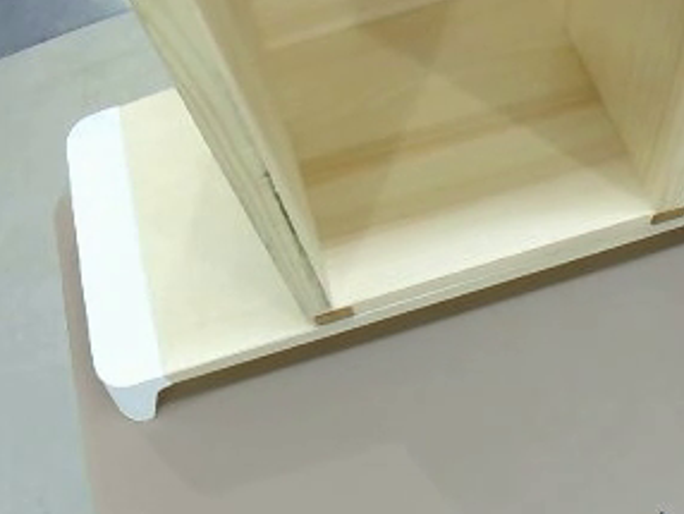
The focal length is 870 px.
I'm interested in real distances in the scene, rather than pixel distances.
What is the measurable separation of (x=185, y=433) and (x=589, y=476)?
23.9 cm

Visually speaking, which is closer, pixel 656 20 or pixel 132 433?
pixel 656 20

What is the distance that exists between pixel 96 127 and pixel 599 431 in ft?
1.213

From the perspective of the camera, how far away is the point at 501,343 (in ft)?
1.648

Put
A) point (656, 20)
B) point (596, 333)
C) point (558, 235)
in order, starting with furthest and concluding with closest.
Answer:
point (596, 333) → point (558, 235) → point (656, 20)

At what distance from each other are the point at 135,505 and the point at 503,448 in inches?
8.70

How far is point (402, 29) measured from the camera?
1.713ft

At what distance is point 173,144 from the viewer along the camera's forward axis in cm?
54.3

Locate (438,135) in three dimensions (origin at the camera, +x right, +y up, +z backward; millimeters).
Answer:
(55, 70, -488)

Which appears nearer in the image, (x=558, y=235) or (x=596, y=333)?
(x=558, y=235)

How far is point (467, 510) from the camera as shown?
465 millimetres

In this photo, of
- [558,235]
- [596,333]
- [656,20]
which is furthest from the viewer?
[596,333]

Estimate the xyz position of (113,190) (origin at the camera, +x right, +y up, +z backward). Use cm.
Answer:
(-14.3, 4.3, -53.1)

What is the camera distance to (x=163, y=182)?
53.0cm

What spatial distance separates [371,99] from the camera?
19.87 inches

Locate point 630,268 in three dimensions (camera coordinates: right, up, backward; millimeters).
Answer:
(176, -6, -509)

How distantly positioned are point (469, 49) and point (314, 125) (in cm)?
10.6

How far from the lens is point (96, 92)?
69.8cm

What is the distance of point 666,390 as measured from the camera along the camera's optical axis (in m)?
0.474

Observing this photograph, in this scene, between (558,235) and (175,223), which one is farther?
(175,223)

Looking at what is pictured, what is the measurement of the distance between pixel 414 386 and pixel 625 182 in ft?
0.550

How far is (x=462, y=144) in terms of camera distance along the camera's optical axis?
0.483 metres

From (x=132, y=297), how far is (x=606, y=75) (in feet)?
0.986
